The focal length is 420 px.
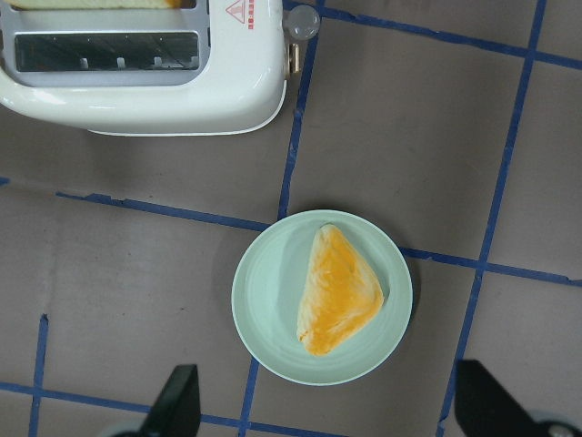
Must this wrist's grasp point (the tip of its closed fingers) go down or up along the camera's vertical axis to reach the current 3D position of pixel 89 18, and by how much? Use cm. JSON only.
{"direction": "up", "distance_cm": 19.8}

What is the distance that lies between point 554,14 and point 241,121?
36.9 centimetres

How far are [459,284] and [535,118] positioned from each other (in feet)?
0.669

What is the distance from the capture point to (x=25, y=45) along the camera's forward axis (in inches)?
11.97

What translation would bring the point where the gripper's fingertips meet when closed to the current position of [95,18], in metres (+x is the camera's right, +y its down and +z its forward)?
(-0.151, -0.198, 0.136)

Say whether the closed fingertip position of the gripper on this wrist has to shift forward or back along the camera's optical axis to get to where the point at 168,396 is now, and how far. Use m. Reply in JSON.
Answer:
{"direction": "back", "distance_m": 0.038}

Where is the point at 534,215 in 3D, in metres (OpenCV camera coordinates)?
(0.276, -0.004, 0.484)

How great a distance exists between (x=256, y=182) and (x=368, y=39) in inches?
7.70

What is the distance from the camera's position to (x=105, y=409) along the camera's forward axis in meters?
0.499

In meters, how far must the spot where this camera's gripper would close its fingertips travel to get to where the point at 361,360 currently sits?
0.348

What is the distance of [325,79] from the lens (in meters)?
0.459

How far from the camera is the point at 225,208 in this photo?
0.473 meters

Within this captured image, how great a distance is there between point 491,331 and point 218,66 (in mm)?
426

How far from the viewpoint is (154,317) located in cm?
48.7

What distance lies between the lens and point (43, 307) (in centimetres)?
48.2

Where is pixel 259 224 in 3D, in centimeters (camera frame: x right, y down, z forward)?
(-3.8, 0.7, 47.7)

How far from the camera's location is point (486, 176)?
18.77 inches

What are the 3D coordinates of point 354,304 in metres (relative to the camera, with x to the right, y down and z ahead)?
(0.064, 0.089, 0.439)

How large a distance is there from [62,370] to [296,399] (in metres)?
0.277

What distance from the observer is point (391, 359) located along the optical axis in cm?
50.0

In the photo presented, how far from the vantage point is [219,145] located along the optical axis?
465mm

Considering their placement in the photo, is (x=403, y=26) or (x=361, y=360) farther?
(x=361, y=360)

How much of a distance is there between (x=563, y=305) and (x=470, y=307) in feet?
0.368
